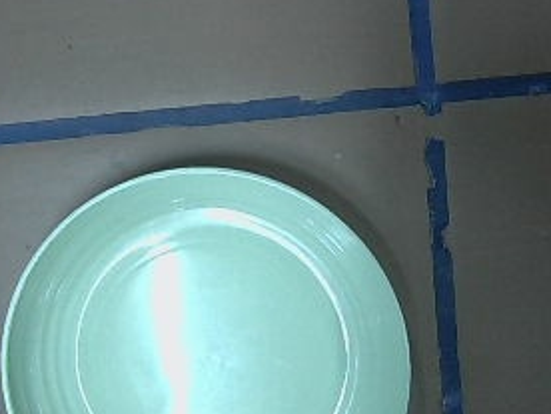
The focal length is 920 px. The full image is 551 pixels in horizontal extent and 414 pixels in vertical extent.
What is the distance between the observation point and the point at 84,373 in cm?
48.3

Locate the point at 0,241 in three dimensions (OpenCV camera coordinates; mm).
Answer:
(-142, 18, 479)

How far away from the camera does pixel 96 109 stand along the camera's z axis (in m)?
0.47

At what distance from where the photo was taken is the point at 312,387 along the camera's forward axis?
1.574ft

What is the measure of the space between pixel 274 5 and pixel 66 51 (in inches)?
4.21

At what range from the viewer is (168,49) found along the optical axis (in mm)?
462

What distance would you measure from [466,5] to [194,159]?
0.15 metres

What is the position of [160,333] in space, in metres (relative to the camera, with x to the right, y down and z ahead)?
(-0.059, 0.065, 0.479)

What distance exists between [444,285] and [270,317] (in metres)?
0.09

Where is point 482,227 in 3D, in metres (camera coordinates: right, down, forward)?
(0.105, 0.010, 0.468)

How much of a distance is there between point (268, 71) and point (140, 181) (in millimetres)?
84

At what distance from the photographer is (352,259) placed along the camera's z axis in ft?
1.53

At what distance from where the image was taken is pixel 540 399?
47.9cm

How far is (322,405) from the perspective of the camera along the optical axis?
0.48 metres

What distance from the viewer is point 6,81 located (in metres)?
0.47

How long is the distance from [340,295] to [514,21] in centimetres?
16.1

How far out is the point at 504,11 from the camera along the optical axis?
45.2 centimetres

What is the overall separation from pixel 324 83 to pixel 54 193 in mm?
149
